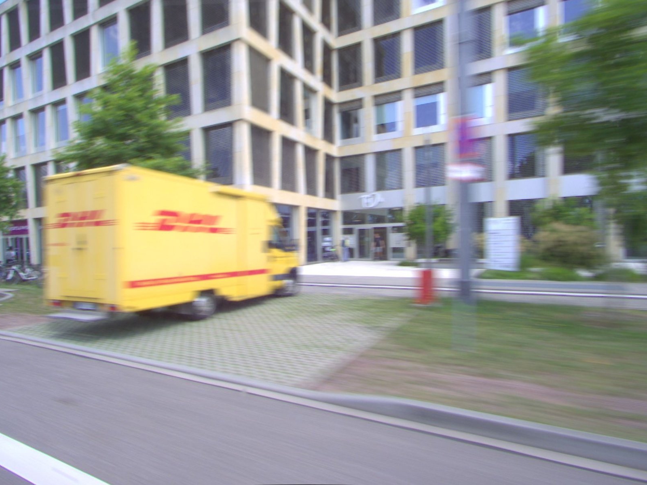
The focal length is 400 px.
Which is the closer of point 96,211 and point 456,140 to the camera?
point 456,140

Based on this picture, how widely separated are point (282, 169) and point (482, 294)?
14.5 metres

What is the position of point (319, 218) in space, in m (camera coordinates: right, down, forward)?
(-0.30, -1.52, 26.72)

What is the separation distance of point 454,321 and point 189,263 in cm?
510

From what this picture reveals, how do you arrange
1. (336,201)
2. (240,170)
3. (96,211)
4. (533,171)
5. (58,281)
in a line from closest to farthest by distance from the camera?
1. (96,211)
2. (58,281)
3. (240,170)
4. (533,171)
5. (336,201)

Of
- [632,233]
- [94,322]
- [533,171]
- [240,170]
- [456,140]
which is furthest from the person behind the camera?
[533,171]

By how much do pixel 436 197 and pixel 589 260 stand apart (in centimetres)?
1309

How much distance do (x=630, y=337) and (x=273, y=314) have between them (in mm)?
6065

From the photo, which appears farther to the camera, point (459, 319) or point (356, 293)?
point (356, 293)

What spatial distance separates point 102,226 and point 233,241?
2990 mm

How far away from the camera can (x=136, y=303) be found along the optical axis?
6492 mm

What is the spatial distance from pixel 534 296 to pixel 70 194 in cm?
1066

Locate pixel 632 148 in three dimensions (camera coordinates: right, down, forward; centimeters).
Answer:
(524, -154, 708)

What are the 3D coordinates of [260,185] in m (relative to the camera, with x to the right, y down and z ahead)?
(-3.33, -2.88, 20.74)

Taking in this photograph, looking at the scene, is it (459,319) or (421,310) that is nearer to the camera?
(459,319)

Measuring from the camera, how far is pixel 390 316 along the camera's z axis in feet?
26.1

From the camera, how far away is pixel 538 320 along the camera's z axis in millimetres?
7314

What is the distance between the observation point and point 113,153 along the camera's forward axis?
1174 cm

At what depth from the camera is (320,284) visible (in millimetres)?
13853

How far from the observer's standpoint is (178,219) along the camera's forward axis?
7402 millimetres

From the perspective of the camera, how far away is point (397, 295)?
11.2 m

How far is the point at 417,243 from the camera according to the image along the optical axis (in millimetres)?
23648

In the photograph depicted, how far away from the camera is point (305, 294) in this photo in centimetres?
1163
